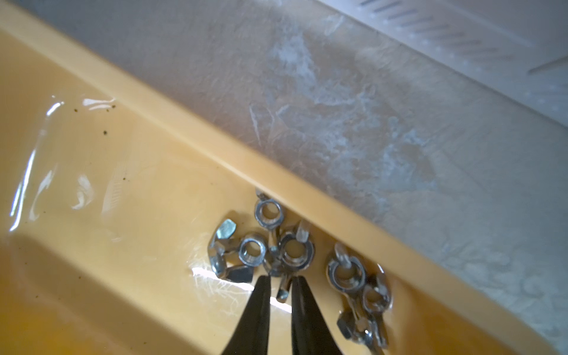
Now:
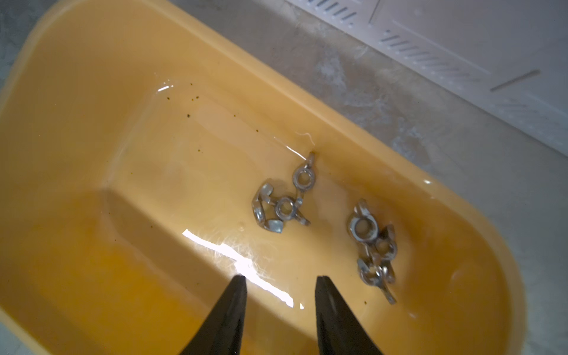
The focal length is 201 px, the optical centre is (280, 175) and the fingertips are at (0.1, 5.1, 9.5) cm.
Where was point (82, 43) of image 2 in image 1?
out of view
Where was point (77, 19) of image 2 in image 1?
out of view
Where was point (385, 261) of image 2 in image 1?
[376, 313]
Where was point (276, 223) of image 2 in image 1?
[241, 271]
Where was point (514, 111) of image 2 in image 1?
[560, 101]
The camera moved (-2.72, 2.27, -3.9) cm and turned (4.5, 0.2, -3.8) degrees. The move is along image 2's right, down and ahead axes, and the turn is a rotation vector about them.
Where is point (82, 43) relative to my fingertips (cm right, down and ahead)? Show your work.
In image 1: out of view, so can't triangulate
Estimated depth ≈ 10.5 cm
Right of the camera ≈ -10.4 cm
Down from the camera ≈ -6.5 cm
Offset = (right, down, depth) - fingertips = (-10.4, -6.5, 10.5) - (0.1, 5.1, 9.5) = (-10.5, -11.6, 1.0) cm
Is that point where the fingertips would close? no
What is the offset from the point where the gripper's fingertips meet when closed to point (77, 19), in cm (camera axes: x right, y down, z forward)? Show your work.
In image 1: out of view, so can't triangulate
Estimated depth ≈ 9.7 cm
Right of the camera ≈ -9.9 cm
Down from the camera ≈ -7.1 cm
Offset = (right, down, depth) - fingertips = (-9.9, -7.1, 9.7) - (0.1, 5.1, 9.5) = (-10.0, -12.2, 0.2) cm
Is that point where the fingertips would close? no
